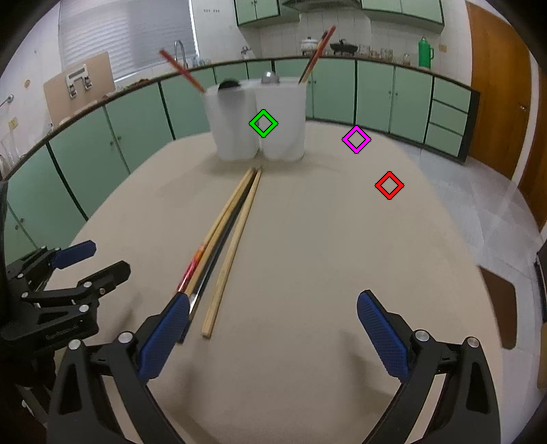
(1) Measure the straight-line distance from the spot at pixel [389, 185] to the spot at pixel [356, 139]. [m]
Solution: roughly 0.156 meters
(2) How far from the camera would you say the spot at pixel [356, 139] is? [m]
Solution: Around 0.347 meters.
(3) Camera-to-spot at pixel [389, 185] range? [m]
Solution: Estimated at 0.239 meters.
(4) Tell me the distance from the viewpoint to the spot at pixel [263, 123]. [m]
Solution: Roughly 0.270 meters from the viewpoint.
